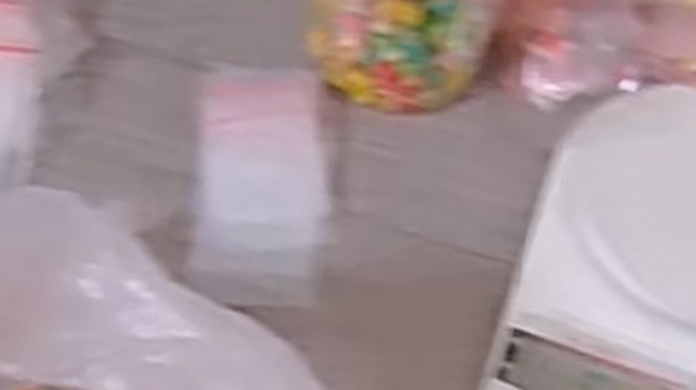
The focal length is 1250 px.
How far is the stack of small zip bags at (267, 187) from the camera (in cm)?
55.6
